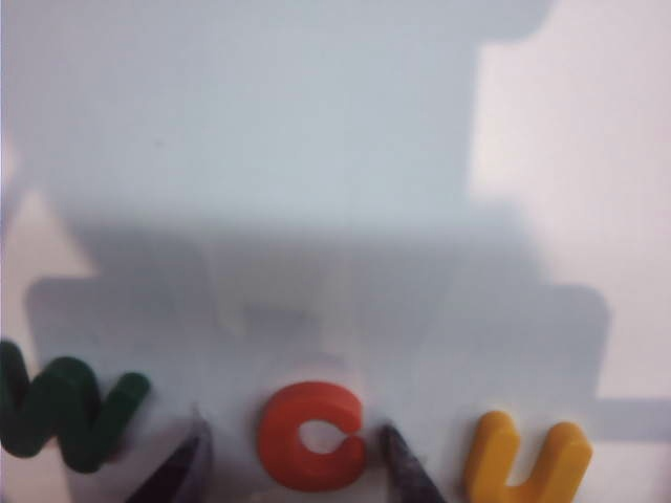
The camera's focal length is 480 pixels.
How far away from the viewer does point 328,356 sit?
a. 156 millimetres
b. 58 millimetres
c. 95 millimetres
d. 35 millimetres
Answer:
c
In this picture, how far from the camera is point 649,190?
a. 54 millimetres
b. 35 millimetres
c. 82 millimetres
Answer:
c
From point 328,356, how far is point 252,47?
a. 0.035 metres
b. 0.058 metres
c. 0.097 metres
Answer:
b
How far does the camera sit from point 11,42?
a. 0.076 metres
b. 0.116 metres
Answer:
a
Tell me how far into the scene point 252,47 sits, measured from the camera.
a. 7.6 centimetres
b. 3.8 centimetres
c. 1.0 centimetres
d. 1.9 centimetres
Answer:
a
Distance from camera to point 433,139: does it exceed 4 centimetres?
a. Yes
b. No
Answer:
a
